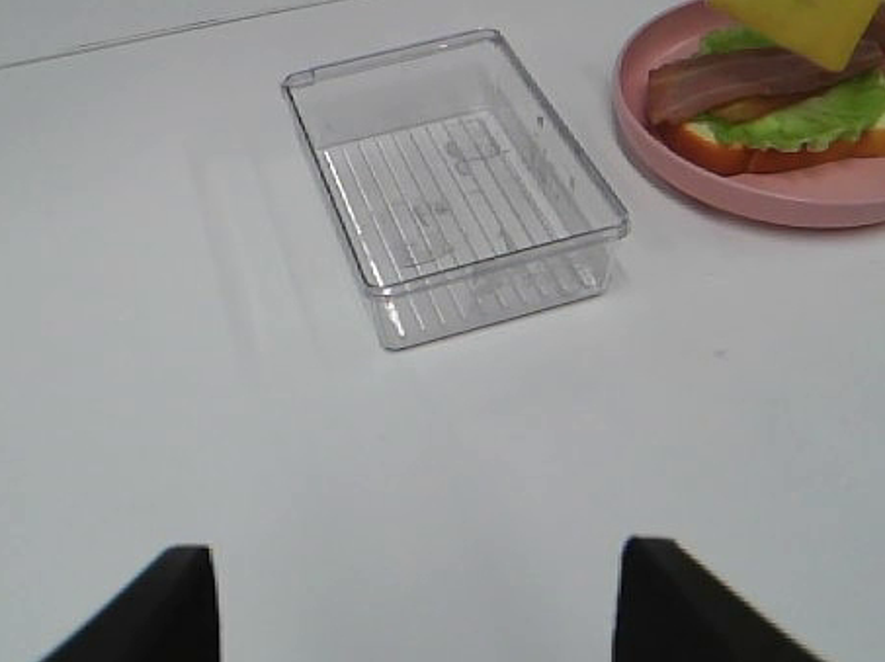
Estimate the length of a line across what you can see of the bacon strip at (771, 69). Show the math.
Actual size ≈ 13.1 cm
Edge pixels: (648, 99), (878, 45)
Apparent size = √((878 − 648)² + (99 − 45)²) = 236 px
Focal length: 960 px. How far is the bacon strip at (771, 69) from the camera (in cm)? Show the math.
Depth = focal length × actual size ÷ apparent size = 960 × 13.1 ÷ 236 = 53.3 cm
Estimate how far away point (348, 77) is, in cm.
56.4
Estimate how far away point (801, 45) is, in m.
0.517
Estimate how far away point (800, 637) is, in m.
0.369
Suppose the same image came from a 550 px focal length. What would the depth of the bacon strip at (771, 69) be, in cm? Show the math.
Depth = focal length × actual size ÷ apparent size = 550 × 13.1 ÷ 236 = 30.5 cm
